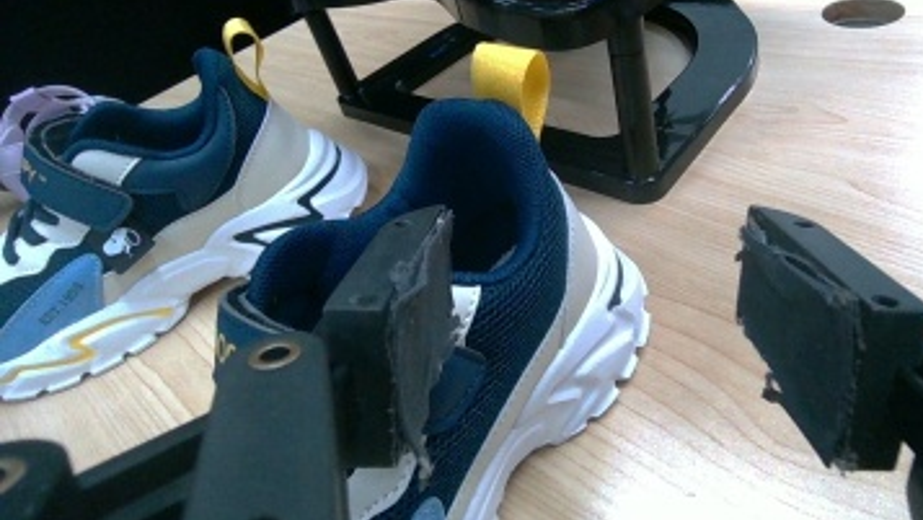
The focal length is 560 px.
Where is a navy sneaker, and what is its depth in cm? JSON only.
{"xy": [166, 190], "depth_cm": 24.8}
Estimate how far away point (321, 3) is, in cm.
32.0
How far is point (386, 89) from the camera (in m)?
0.409
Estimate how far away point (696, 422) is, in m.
0.188
